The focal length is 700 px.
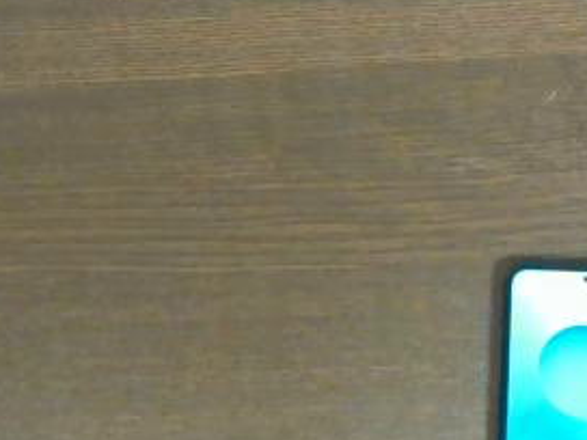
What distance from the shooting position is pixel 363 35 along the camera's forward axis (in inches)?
15.21

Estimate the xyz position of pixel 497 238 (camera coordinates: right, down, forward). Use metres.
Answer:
(0.104, 0.010, 0.370)

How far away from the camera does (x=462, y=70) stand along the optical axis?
15.12 inches

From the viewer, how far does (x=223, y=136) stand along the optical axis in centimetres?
37.7

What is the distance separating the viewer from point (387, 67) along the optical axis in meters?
0.384

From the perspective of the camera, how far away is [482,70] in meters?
0.384

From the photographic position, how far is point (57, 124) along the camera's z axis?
14.83 inches

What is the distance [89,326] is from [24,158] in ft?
0.323

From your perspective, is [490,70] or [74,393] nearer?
[74,393]

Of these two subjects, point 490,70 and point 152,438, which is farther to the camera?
point 490,70

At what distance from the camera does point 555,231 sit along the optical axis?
0.371m

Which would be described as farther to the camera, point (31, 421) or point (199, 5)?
point (199, 5)

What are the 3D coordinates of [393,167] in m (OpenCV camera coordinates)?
(0.051, -0.027, 0.376)

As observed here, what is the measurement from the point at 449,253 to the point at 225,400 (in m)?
0.138

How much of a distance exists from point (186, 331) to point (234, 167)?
9.0 cm

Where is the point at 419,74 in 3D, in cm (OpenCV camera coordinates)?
(6.5, -7.5, 38.3)

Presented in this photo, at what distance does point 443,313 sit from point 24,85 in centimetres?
25.5

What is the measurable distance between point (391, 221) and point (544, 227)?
0.078 meters

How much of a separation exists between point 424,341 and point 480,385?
35 millimetres

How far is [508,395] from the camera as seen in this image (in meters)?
0.351

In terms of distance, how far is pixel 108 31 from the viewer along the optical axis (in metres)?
0.385
